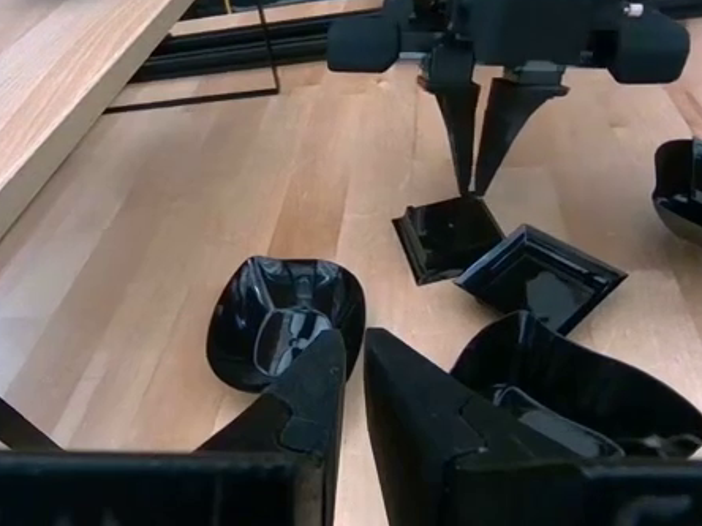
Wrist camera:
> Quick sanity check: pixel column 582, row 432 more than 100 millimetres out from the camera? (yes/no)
yes
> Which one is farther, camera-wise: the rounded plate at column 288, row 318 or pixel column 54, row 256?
pixel column 54, row 256
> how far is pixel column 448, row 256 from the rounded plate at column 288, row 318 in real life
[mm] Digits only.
106
